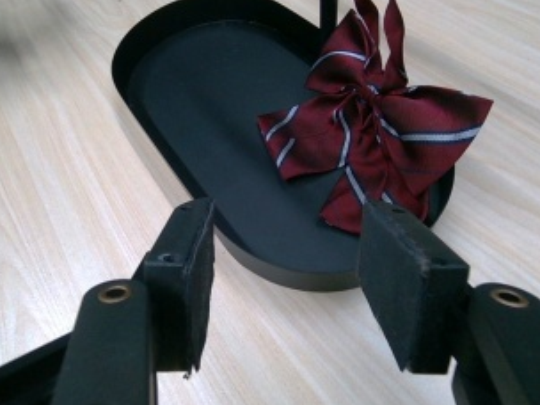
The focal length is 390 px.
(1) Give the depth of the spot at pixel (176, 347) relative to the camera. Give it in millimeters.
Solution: Somewhere near 73 millimeters.
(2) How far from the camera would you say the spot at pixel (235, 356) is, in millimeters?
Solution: Roughly 205 millimeters from the viewpoint.
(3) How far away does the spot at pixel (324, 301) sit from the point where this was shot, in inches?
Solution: The camera is 8.5 inches from the spot at pixel (324, 301).
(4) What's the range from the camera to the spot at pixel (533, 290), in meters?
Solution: Roughly 0.209 meters from the viewpoint.
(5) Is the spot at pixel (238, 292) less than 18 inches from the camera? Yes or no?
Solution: yes
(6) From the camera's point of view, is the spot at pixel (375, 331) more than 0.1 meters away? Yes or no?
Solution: yes
